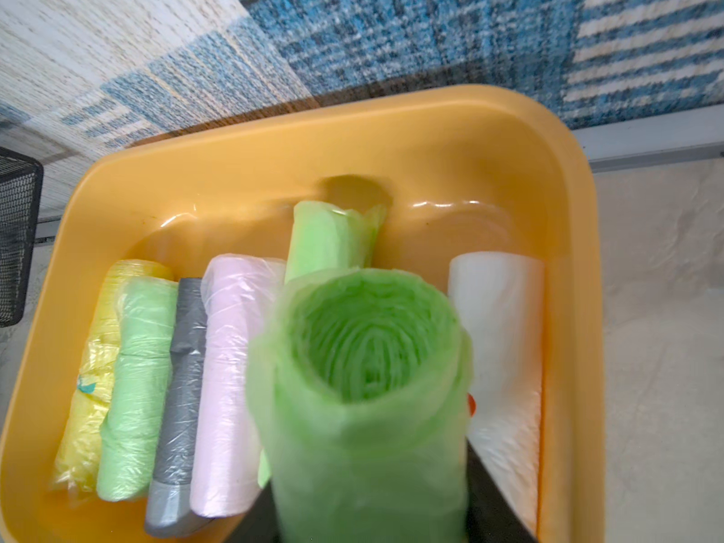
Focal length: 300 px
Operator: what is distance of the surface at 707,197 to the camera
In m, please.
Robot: 0.137 m.
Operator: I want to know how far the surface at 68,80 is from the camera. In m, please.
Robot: 0.206 m.
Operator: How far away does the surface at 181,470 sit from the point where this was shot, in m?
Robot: 0.196 m.
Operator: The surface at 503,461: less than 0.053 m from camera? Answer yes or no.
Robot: No.
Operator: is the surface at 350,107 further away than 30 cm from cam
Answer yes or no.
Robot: No.
